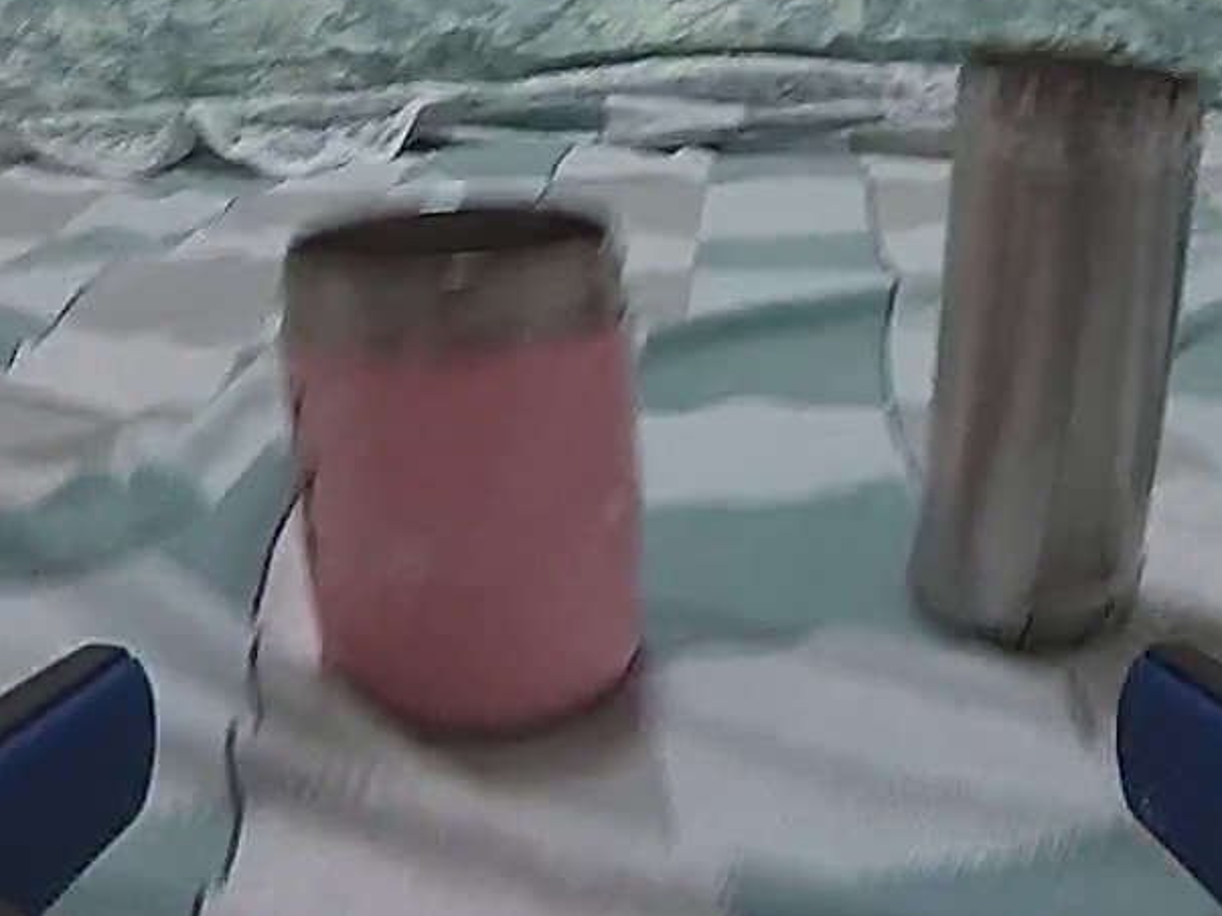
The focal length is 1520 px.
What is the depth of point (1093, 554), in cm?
38.1
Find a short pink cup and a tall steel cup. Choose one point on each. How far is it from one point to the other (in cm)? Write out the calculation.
Short pink cup: pixel (471, 469), depth ≈ 32.4 cm
Tall steel cup: pixel (1048, 347), depth ≈ 36.2 cm
Gap across the image ≈ 13.9 cm
Depth gap = 36.2 − 32.4 = 3.8 cm
Total distance = √(gap across the image² + depth gap²) = √(13.9² + 3.8²) = 14.4 cm
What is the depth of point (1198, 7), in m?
1.199
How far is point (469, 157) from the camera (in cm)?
103.2
